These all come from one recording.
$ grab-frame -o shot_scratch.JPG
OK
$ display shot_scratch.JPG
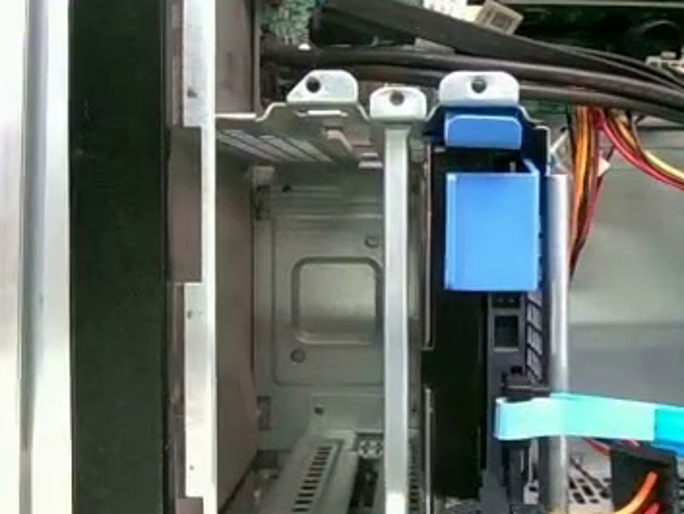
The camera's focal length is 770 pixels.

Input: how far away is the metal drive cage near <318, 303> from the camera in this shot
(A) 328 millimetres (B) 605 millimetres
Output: (A) 328 millimetres
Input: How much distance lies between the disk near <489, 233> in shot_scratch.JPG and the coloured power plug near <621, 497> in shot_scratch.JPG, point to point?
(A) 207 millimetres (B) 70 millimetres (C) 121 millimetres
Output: (B) 70 millimetres
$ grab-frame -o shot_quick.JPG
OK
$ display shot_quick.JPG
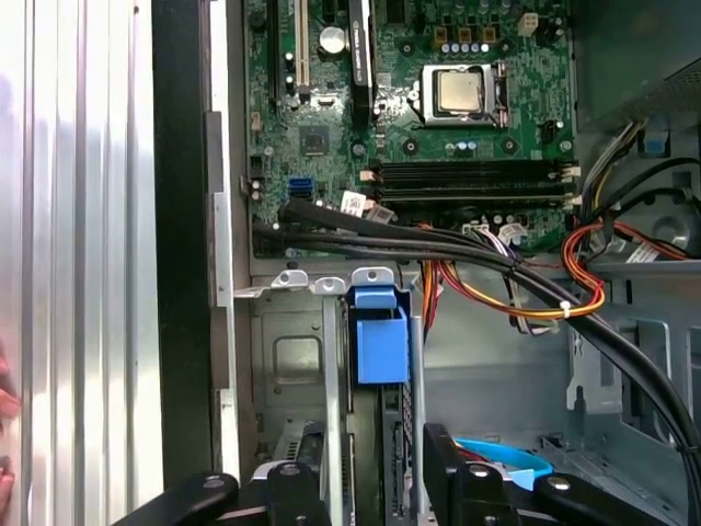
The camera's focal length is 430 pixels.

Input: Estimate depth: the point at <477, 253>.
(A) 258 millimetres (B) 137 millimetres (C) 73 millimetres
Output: (A) 258 millimetres
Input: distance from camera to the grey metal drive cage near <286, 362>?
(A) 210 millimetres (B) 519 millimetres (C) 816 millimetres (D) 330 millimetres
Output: (D) 330 millimetres
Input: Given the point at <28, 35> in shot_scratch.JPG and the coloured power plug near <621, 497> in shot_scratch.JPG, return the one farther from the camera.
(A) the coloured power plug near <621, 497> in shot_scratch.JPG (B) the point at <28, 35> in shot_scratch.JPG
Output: (B) the point at <28, 35> in shot_scratch.JPG
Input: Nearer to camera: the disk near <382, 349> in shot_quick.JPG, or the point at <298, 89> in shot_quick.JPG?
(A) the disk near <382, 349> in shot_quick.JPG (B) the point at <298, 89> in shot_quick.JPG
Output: (A) the disk near <382, 349> in shot_quick.JPG
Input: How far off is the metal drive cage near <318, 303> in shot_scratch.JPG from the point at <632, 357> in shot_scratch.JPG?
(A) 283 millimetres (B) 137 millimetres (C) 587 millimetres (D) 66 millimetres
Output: (B) 137 millimetres
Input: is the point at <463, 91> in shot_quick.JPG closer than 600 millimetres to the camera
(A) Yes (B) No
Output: (A) Yes
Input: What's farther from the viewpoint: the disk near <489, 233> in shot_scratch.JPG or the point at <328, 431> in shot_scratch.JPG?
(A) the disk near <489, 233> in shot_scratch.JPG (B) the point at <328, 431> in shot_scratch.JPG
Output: (B) the point at <328, 431> in shot_scratch.JPG
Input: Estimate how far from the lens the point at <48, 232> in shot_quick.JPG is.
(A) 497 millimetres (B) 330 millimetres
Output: (B) 330 millimetres
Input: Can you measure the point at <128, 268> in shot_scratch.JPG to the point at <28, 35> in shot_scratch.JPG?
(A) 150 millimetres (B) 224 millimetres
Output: (B) 224 millimetres
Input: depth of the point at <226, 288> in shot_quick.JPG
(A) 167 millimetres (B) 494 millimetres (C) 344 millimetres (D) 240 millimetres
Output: (A) 167 millimetres
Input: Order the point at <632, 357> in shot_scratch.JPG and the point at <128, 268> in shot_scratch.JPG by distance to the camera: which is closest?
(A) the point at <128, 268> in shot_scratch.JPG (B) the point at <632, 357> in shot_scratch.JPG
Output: (A) the point at <128, 268> in shot_scratch.JPG
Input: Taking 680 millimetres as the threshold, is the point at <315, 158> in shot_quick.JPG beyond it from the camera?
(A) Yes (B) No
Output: (B) No
